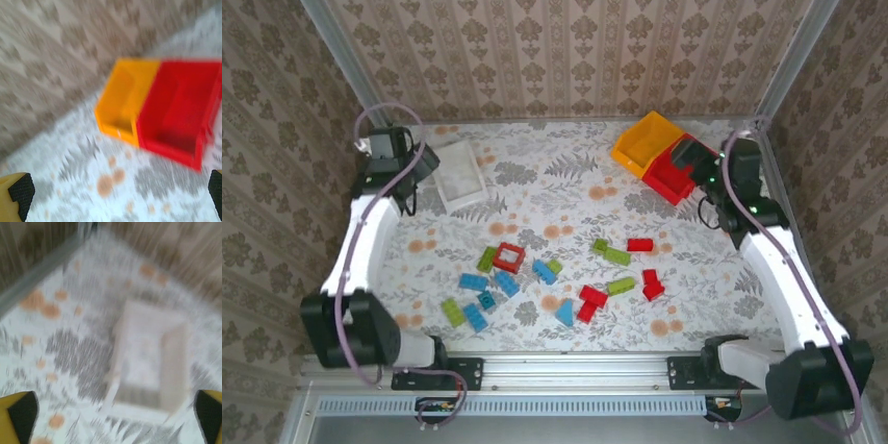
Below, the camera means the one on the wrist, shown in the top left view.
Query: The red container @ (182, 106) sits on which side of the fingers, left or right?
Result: right
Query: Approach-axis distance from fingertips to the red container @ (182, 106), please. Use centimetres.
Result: 27.8 cm
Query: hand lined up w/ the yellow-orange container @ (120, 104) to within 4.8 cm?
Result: no
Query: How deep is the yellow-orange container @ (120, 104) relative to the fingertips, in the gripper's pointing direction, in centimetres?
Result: 35.5 cm
